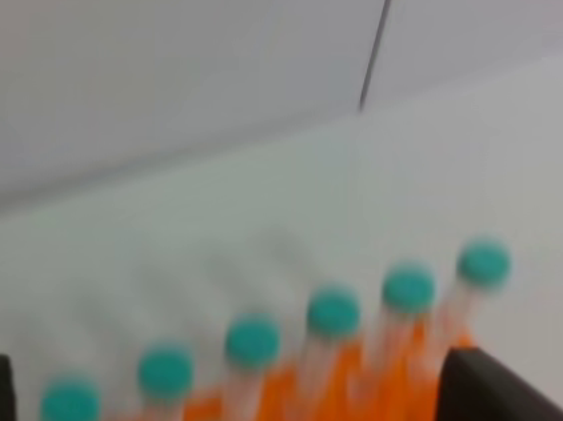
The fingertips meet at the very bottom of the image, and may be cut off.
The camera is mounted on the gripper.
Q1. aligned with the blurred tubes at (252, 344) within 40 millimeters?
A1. No.

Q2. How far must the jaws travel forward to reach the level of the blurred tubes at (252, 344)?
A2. The blurred tubes at (252, 344) is 6.7 inches ahead.

